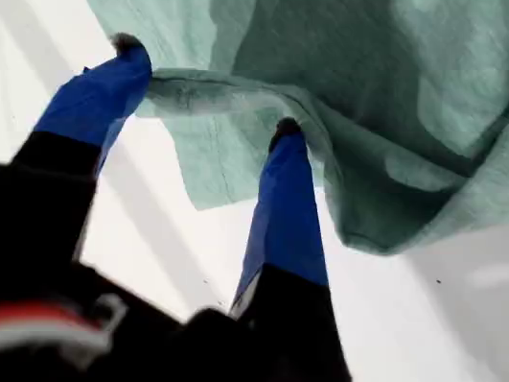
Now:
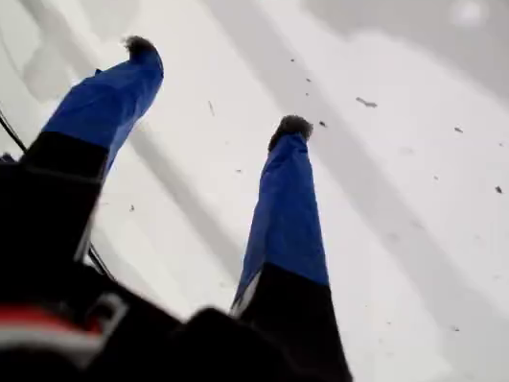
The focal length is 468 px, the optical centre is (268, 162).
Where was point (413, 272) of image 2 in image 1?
out of view
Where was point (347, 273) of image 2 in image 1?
out of view
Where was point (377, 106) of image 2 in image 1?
hidden
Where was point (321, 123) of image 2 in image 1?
hidden
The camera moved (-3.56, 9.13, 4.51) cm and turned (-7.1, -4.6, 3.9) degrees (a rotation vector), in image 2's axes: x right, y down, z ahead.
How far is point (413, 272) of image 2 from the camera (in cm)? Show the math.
Same point in image 1: out of view, so can't triangulate
Estimated depth ~ 28.0 cm
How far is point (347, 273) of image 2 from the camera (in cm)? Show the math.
Same point in image 1: out of view, so can't triangulate
Estimated depth ~ 31.4 cm
